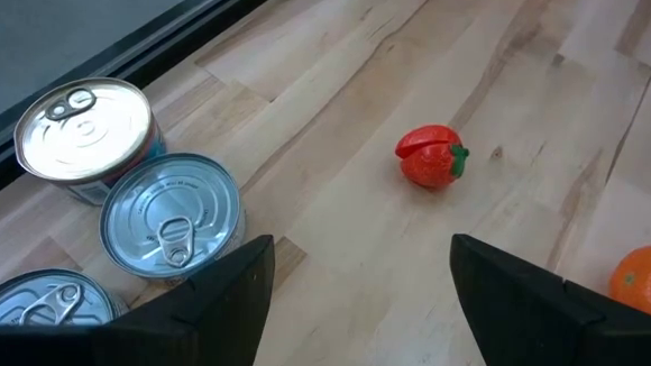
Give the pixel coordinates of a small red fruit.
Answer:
(430, 157)

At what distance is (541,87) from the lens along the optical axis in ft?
1.105

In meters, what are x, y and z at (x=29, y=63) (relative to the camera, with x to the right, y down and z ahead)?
(-0.263, -0.106, 0.325)

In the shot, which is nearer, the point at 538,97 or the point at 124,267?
the point at 124,267

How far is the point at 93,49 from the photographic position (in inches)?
13.13

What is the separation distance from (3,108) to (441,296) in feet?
1.225

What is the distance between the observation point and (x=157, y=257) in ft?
0.704

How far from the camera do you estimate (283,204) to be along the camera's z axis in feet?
0.883

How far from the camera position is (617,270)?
0.763 feet

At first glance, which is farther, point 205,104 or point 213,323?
point 205,104

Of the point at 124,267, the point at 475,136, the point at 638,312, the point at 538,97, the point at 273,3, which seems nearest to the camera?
the point at 638,312

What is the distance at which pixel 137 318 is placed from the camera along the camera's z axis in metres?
0.059

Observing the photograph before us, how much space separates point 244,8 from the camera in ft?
1.198

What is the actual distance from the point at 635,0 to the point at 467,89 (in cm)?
26.7

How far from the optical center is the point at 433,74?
33.9 cm

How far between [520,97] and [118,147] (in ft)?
1.090

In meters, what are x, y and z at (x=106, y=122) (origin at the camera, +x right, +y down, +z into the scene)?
(-0.150, -0.041, 0.250)

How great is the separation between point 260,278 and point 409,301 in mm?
173
